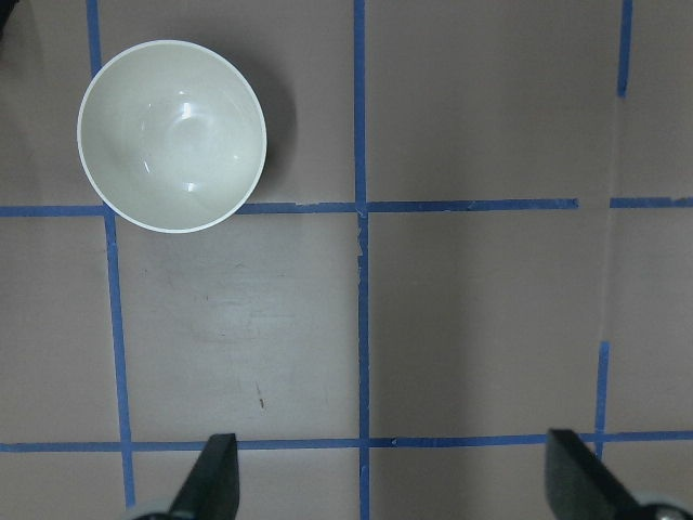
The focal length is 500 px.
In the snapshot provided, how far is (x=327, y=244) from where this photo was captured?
1.590ft

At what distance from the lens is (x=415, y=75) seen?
462 millimetres

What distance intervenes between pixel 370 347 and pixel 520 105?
270mm

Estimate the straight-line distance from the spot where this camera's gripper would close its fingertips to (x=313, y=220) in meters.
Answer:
0.34

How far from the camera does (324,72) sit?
0.46m

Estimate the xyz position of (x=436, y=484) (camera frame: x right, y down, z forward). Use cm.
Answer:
(9.1, 23.1, 52.1)

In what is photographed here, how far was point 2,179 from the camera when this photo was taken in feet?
1.55

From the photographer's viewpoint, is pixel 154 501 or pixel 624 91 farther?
pixel 154 501

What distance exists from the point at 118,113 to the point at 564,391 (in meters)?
0.50

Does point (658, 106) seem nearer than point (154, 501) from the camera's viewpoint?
Yes

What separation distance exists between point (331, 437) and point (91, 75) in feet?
1.37

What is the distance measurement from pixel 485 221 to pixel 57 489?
513 millimetres

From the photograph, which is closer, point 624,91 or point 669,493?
point 624,91

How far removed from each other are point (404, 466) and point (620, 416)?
0.745ft

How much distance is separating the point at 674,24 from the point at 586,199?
0.576ft

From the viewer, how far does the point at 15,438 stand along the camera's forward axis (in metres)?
0.51

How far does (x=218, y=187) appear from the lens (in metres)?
0.47

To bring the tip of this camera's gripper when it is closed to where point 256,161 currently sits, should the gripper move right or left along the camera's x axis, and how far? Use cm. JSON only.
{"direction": "left", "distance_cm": 9.4}

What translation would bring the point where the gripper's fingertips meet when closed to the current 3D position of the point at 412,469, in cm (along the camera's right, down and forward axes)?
(5.2, 15.7, 35.8)

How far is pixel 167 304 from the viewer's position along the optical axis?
1.614 ft

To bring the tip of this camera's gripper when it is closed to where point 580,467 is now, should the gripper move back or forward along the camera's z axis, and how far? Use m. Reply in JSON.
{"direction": "back", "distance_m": 0.039}

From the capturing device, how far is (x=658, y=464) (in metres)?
0.52

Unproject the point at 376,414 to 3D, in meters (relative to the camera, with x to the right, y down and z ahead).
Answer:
(0.027, 0.154, 0.509)

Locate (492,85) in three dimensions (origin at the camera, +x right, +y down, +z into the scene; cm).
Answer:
(13.2, -16.4, 46.4)

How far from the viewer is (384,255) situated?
1.595 feet
